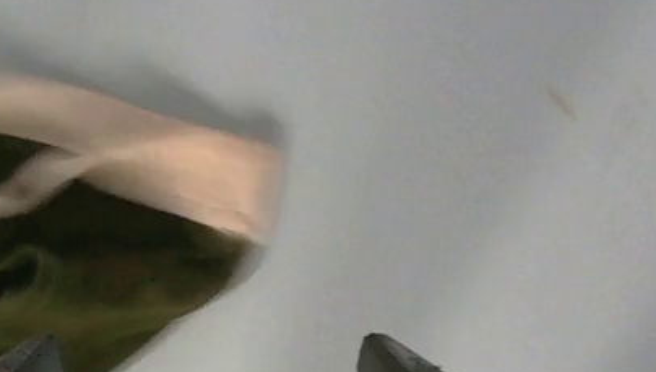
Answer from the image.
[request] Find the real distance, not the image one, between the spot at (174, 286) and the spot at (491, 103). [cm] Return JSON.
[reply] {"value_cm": 13.4}
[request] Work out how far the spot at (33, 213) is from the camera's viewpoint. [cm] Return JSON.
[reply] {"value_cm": 27.7}
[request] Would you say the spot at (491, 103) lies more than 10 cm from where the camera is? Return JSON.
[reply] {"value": true}
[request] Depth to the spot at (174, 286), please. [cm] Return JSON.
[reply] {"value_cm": 26.9}
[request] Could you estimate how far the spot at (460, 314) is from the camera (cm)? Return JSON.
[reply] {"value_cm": 27.3}
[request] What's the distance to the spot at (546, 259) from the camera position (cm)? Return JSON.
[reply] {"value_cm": 26.5}
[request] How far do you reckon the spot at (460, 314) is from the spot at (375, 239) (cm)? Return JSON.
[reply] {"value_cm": 4.3}
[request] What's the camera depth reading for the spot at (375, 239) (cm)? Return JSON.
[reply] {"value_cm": 27.2}
